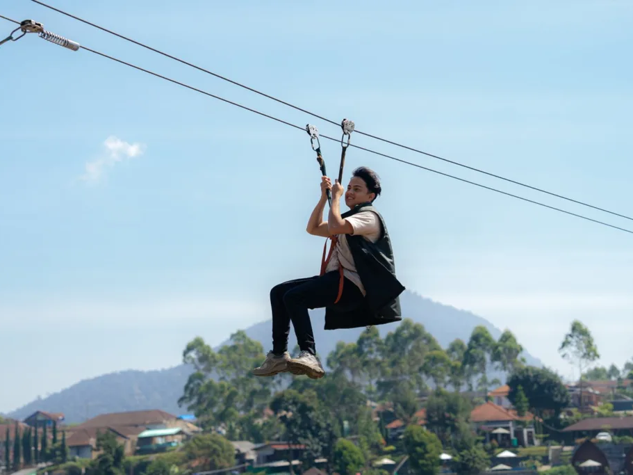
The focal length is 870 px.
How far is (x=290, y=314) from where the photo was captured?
870 centimetres

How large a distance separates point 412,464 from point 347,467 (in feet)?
19.5

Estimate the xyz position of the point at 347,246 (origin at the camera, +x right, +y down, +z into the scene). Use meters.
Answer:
(0.31, 0.09, 8.77)

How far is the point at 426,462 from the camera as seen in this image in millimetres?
77011

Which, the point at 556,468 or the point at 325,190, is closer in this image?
the point at 325,190

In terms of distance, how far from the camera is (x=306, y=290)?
874 cm

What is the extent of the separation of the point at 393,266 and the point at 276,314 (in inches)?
51.3

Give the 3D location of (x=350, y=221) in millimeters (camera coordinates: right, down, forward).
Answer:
(329, -154, 8375)

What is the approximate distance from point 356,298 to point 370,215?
0.88 m

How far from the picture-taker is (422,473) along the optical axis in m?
77.1

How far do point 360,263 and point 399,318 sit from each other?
0.81 m

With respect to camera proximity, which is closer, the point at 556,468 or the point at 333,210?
the point at 333,210

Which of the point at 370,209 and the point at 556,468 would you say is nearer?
the point at 370,209

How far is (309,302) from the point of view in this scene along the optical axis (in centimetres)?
876

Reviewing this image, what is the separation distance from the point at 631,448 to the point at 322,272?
7782 cm

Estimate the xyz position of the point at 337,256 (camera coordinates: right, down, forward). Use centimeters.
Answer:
(21, 20, 891)

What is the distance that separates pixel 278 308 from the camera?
29.3 feet

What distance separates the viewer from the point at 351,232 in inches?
331

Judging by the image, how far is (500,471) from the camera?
7883cm

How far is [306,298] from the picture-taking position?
28.7ft

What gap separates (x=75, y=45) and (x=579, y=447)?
77841mm
